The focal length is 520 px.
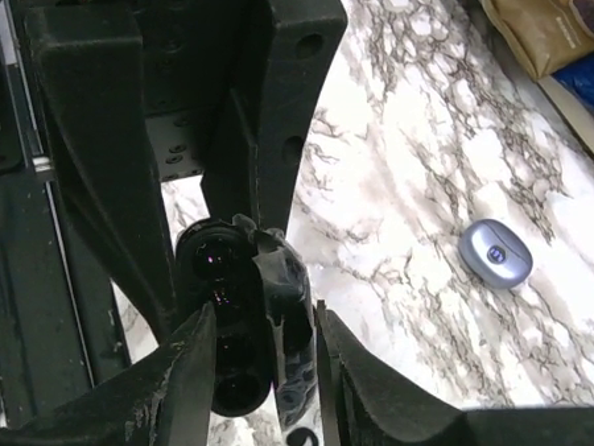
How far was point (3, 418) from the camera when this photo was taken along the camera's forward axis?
35.7cm

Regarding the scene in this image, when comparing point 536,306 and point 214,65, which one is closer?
point 214,65

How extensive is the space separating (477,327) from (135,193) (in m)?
0.37

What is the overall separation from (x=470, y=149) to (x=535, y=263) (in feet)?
0.40

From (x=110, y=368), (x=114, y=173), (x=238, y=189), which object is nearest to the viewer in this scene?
(x=114, y=173)

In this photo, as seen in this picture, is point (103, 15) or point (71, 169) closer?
point (103, 15)

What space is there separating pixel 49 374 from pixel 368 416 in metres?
0.37

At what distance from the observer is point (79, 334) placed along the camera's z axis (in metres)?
0.39

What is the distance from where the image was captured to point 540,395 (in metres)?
0.42

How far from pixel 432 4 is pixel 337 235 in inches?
11.46

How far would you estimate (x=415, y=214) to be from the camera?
18.36 inches

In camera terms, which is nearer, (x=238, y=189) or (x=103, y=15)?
(x=103, y=15)

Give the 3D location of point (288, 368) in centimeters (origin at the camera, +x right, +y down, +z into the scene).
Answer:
(-0.3, 4.2, 14.7)

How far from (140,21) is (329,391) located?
0.09m

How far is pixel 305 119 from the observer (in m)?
0.15

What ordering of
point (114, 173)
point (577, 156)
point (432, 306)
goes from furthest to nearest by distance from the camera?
1. point (577, 156)
2. point (432, 306)
3. point (114, 173)

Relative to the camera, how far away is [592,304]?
0.46 metres

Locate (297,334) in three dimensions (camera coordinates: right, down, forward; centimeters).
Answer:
(0.0, 3.2, 14.5)

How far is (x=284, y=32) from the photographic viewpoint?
0.12 meters

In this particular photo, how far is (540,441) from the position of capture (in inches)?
1.28

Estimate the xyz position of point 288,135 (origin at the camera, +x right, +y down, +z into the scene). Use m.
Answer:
(-0.003, -0.025, 0.153)

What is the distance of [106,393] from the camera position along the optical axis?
0.09 metres

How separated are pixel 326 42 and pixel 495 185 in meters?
0.40
